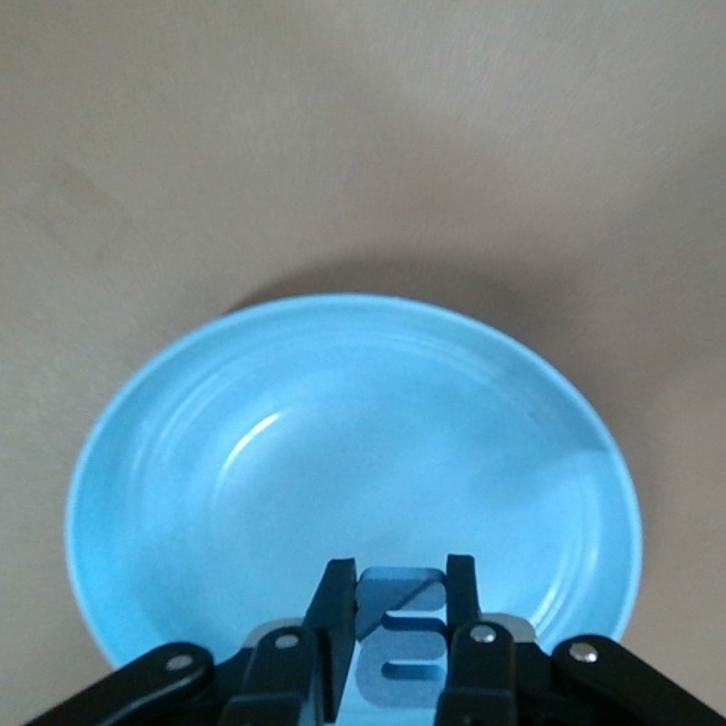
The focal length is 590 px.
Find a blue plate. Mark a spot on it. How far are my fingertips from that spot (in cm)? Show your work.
Where the fingertips would meet: pixel (400, 591), depth ≈ 16.4 cm
Blue plate: pixel (374, 430), depth ≈ 20.6 cm
Forward = object depth - fingertip depth = 20.6 - 16.4 = 4.2 cm
Right of the fingertips ≈ -1.2 cm
Down from the fingertips ≈ -4.1 cm
Distance = √(forward² + right² + down²) = √(4.2² + (-1.2)² + (-4.1)²) = 6.0 cm
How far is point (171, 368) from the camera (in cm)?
18.4
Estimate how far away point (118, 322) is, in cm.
19.9
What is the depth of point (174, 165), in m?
0.18
